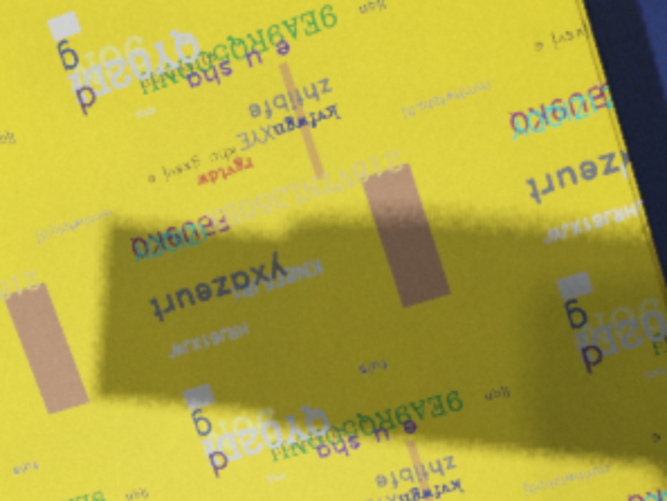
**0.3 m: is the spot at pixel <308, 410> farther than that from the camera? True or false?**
false

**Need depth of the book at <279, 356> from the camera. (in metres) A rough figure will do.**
Roughly 0.18 m from the viewpoint.

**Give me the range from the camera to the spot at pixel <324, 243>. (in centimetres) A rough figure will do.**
It's about 17 cm away.

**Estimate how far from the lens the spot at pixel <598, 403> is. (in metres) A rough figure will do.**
Approximately 0.17 m.

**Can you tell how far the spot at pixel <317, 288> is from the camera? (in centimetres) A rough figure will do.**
It's roughly 17 cm from the lens.

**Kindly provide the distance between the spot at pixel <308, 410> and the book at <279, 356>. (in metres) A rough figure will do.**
~0.01 m

